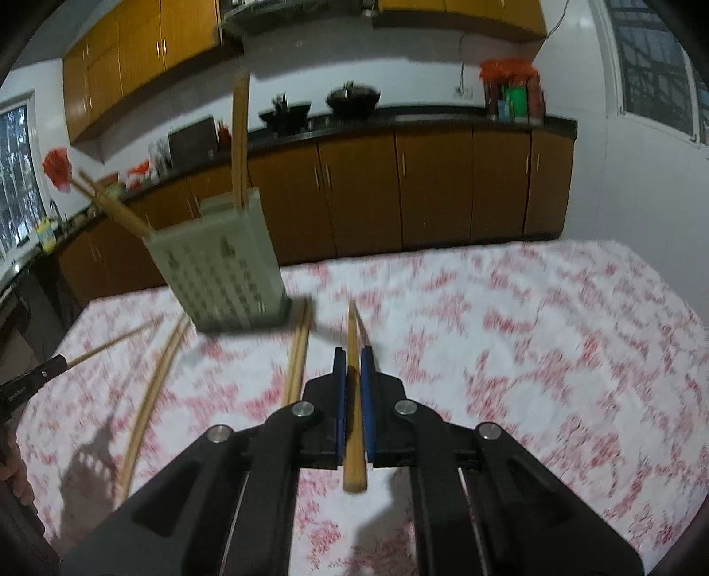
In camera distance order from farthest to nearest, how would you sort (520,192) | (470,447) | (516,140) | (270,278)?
(520,192), (516,140), (270,278), (470,447)

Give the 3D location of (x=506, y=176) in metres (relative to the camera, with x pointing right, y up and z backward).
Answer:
(0.851, 0.627, -1.244)

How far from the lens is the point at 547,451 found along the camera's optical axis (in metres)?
0.141

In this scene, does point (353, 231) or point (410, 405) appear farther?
point (353, 231)

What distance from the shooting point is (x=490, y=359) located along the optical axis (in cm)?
22.8

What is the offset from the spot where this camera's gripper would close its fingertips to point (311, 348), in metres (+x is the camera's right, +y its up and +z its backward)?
(-0.043, -0.024, -0.142)

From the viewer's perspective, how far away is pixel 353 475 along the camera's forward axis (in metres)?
0.062

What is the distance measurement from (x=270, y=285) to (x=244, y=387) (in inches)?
4.24

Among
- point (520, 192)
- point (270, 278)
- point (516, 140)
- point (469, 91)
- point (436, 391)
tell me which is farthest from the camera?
point (469, 91)

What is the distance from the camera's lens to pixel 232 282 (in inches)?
10.33

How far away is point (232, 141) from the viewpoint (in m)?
0.159

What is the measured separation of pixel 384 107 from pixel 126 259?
208.7 cm

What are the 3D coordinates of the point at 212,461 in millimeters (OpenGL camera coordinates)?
(-36, -44, -52)

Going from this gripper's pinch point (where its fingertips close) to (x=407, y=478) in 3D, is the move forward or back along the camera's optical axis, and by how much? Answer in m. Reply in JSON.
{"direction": "forward", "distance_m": 0.026}

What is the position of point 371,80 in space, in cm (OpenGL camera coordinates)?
(12.3, 136.3, -139.8)

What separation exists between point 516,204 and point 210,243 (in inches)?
64.02

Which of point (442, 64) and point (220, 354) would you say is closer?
point (220, 354)

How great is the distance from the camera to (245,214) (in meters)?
0.217

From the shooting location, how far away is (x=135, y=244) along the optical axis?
4.684ft

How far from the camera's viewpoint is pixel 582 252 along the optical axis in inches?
13.64

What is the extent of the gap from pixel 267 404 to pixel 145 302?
354 millimetres

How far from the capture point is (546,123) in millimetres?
1192

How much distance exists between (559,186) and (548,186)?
92 millimetres

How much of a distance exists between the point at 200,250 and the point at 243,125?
133 mm

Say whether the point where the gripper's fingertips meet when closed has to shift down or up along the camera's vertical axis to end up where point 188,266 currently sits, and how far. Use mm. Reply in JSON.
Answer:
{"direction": "up", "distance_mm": 61}

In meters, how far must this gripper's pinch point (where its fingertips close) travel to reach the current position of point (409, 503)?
0.115

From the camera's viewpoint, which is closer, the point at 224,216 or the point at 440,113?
the point at 224,216
